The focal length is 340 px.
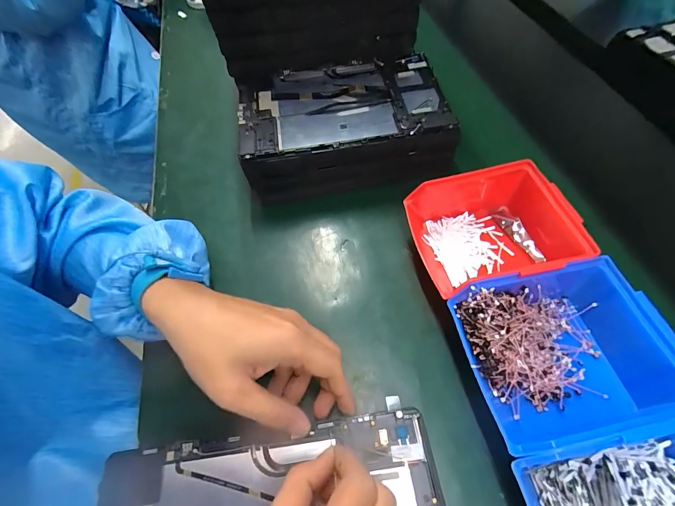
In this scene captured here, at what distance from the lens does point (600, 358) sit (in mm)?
297

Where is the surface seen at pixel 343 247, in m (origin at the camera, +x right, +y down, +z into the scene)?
(0.006, -0.006, 0.378)

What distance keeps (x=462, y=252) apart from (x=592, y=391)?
159mm

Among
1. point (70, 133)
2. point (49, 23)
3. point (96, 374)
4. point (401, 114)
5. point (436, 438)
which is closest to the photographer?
point (436, 438)

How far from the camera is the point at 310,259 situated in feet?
1.219

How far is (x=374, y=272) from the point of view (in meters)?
0.362

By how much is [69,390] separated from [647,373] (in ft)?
1.588

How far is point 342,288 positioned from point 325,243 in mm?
60

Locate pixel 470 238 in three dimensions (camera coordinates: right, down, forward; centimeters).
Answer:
(14.3, -1.5, 36.2)

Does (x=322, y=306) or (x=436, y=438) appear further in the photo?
(x=322, y=306)

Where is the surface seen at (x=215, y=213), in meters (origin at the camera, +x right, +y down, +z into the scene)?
(-0.154, -0.050, 0.423)

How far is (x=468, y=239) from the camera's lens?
0.362 m

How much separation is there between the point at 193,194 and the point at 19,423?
282mm

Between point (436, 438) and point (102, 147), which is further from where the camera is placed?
point (102, 147)

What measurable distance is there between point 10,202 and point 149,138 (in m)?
0.633

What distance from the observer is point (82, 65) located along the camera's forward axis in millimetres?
768

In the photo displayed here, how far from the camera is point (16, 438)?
27.7 centimetres

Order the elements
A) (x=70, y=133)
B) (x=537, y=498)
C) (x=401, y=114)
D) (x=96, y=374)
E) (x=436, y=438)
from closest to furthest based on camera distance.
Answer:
1. (x=537, y=498)
2. (x=436, y=438)
3. (x=96, y=374)
4. (x=401, y=114)
5. (x=70, y=133)

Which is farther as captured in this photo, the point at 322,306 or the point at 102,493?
the point at 322,306

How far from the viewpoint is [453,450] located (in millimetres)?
274

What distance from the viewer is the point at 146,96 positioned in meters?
0.816

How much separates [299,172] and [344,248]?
102 millimetres

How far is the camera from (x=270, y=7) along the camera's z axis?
1.225 feet
